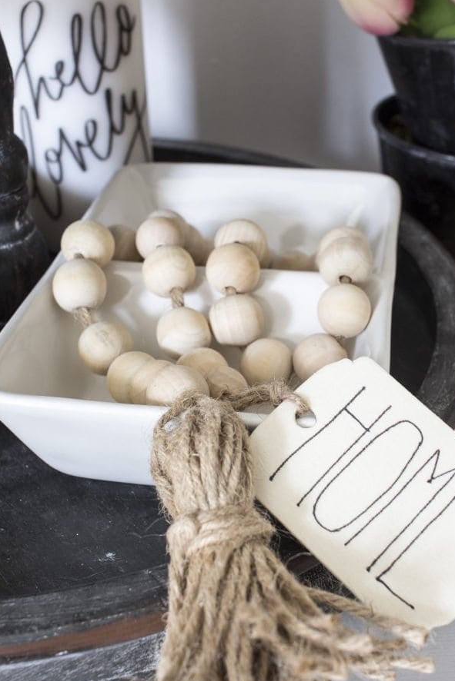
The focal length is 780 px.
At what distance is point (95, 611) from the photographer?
0.89 ft

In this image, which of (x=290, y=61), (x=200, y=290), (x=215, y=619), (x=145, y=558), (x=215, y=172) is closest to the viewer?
(x=215, y=619)

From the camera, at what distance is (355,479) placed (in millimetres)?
283

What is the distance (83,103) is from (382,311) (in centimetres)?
23

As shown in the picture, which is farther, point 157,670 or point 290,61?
point 290,61

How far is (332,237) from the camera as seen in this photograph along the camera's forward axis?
0.41 m

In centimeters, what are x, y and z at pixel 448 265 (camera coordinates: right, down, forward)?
(13, -4, 46)

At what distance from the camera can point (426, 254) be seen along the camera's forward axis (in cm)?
47

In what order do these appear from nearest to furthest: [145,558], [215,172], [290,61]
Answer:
[145,558]
[215,172]
[290,61]

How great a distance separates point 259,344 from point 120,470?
0.28 feet

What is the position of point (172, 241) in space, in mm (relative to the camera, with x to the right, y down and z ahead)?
(-29, -52, 413)

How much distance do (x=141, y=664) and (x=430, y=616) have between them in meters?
0.10

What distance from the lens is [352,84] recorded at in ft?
2.24

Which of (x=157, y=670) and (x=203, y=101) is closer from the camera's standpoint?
(x=157, y=670)

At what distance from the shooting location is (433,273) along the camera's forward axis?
0.46m

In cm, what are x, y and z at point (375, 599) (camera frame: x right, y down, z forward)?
(5, 9, 26)

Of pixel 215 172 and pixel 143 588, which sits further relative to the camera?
pixel 215 172

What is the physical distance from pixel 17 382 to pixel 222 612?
15 cm

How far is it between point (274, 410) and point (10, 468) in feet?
0.45

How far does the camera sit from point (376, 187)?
1.53 ft

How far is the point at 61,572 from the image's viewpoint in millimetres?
308

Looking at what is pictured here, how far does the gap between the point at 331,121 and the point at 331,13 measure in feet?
0.30

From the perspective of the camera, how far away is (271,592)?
0.24 m
